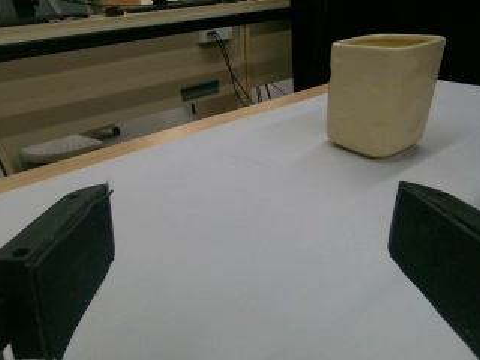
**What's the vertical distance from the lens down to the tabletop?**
roughly 0.161m

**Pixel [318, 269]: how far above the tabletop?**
roughly 0.000m

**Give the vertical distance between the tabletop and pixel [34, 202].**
roughly 0.000m

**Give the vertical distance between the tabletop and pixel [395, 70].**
roughly 0.092m

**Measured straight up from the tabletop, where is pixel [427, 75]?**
roughly 0.080m

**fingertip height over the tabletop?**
roughly 0.098m

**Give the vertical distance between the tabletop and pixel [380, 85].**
roughly 0.078m

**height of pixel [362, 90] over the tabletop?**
roughly 0.071m

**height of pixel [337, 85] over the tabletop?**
roughly 0.071m

